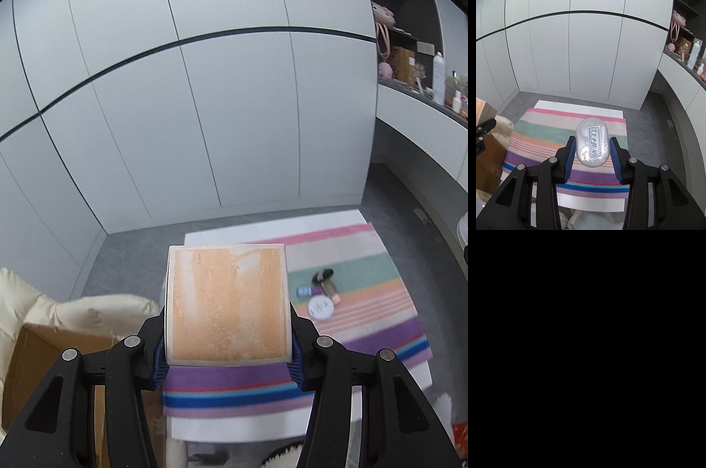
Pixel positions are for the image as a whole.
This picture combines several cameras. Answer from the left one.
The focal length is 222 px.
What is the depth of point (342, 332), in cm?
38.8
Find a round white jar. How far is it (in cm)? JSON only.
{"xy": [319, 308], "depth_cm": 42.1}
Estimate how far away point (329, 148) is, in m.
1.00
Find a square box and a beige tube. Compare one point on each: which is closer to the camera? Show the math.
Square box: pixel (228, 306), depth: about 8.5 cm
Beige tube: pixel (330, 289), depth: about 44.1 cm
Compare the depths: 8.5 < 44.1
Closer to the camera: square box
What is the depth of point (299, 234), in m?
0.59
